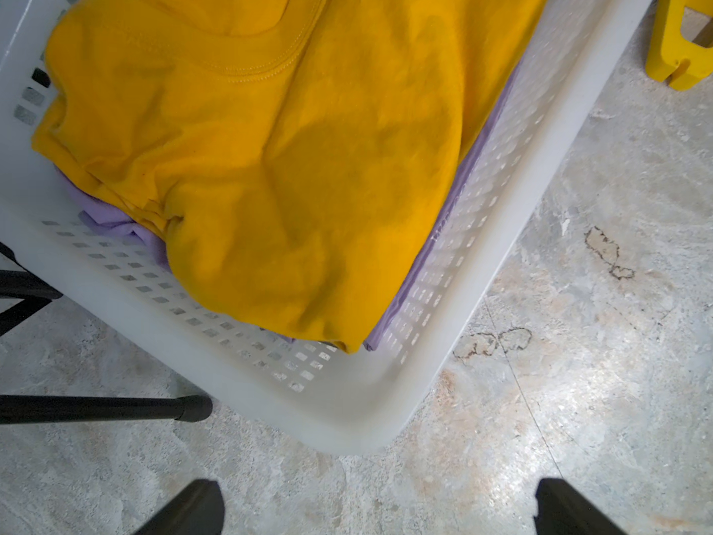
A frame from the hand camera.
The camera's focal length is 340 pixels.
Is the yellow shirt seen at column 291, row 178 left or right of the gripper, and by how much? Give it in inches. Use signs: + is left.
1.9
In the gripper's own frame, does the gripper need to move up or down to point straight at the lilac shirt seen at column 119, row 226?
up
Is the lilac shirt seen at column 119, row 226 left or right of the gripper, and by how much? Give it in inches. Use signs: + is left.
5.8
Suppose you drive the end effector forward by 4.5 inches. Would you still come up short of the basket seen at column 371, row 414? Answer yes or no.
no
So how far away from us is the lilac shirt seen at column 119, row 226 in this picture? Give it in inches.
7.5
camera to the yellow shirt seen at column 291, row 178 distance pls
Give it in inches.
7.2
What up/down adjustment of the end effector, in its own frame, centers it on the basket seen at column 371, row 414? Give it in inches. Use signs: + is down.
1.0
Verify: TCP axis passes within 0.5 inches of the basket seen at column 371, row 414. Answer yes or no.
no
